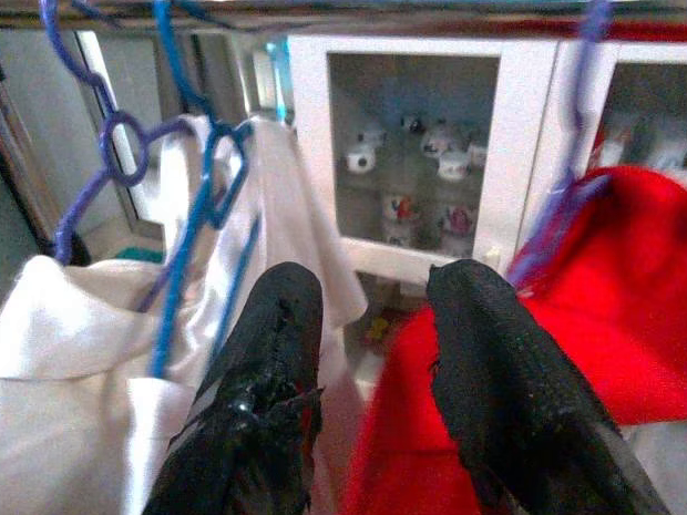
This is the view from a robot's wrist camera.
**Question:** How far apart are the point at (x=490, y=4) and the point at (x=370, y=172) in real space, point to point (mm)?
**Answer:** about 679 millimetres

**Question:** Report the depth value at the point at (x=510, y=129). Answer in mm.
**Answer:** about 562 millimetres

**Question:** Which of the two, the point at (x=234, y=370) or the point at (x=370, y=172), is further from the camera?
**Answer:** the point at (x=370, y=172)

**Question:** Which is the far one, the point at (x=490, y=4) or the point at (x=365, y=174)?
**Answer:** the point at (x=365, y=174)

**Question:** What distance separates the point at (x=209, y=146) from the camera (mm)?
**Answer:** about 260 millimetres

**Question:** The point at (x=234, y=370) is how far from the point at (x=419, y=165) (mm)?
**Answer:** about 771 millimetres

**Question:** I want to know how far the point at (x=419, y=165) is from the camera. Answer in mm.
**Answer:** about 800 millimetres

